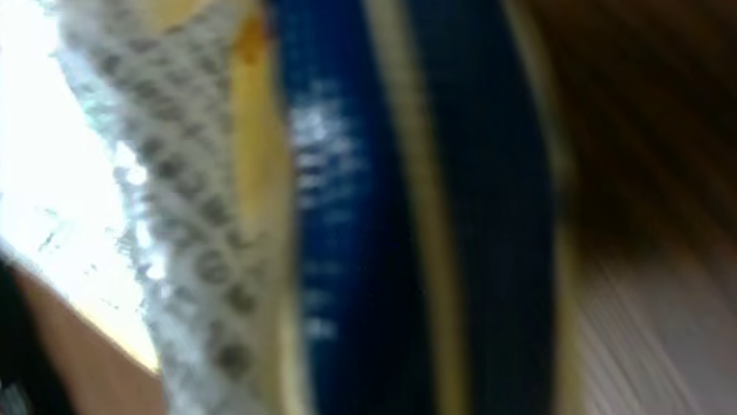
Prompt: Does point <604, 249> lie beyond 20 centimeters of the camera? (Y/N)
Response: N.

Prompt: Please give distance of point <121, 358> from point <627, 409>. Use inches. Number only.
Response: 8

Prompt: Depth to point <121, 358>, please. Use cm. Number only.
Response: 23

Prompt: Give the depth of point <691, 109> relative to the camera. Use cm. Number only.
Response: 8

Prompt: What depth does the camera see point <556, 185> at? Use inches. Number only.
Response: 4

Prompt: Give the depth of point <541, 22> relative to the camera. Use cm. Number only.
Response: 9

